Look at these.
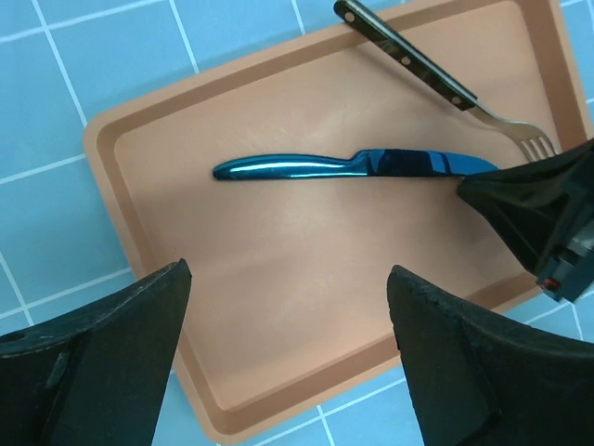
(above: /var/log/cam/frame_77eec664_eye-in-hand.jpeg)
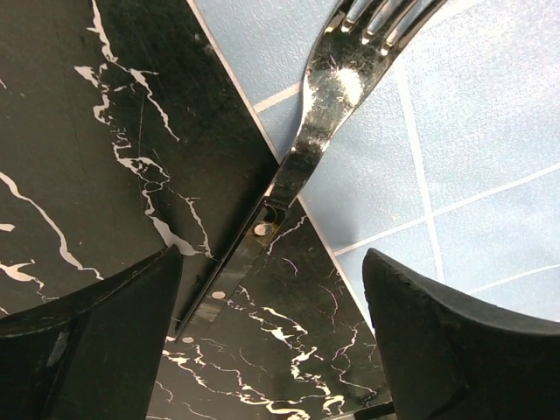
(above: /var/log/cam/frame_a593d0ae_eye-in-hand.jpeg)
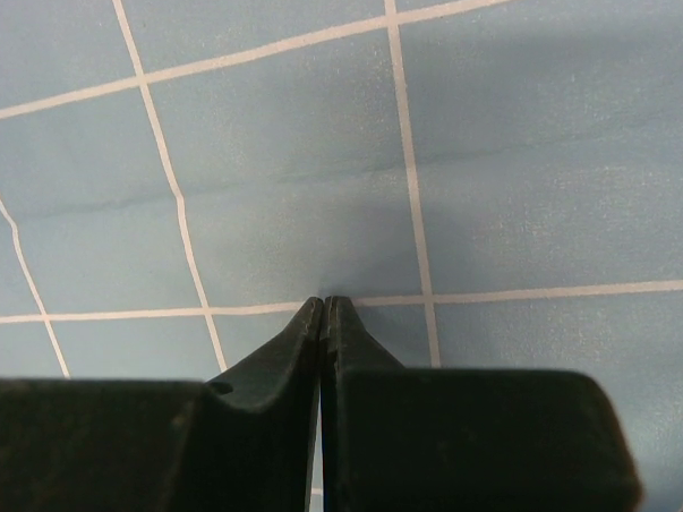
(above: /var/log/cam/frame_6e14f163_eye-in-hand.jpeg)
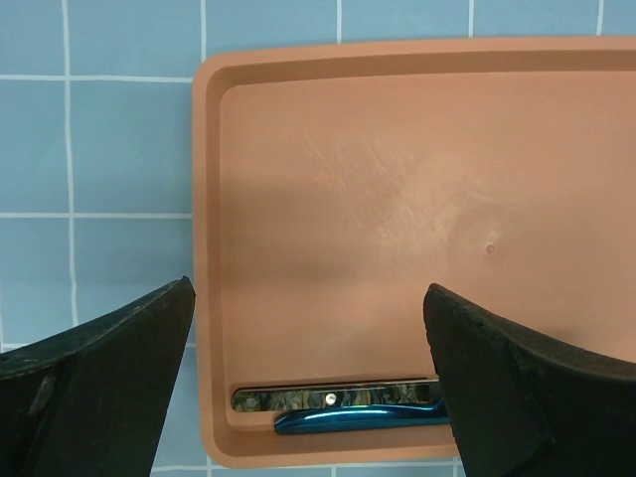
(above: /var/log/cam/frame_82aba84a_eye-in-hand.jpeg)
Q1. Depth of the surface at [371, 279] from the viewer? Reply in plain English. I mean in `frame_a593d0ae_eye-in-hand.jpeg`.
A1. Judging by eye, the surface at [371, 279] is 14 centimetres from the camera.

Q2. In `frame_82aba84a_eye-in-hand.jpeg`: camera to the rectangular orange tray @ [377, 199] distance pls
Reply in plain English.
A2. The image puts the rectangular orange tray @ [377, 199] at a depth of 23 centimetres.

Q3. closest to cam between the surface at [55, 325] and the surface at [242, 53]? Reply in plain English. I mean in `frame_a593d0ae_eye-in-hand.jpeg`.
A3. From the camera's viewpoint, the closer of the surface at [55, 325] and the surface at [242, 53] is the surface at [55, 325].

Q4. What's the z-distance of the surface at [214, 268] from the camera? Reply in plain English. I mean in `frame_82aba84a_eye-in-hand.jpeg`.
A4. The surface at [214, 268] appears at a camera distance of 22 centimetres.

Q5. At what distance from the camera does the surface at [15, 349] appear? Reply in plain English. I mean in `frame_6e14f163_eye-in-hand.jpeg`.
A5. Seen from the camera, the surface at [15, 349] lies at a depth of 19 centimetres.

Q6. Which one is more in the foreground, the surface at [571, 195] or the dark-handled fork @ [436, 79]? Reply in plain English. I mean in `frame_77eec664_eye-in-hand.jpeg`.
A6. Depth-wise, of the surface at [571, 195] and the dark-handled fork @ [436, 79], the nearer is the surface at [571, 195].

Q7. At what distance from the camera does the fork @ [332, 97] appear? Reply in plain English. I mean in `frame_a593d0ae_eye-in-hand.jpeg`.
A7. The depth of the fork @ [332, 97] is 11 centimetres.

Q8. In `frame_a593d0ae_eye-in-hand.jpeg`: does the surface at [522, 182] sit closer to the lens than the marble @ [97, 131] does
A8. no

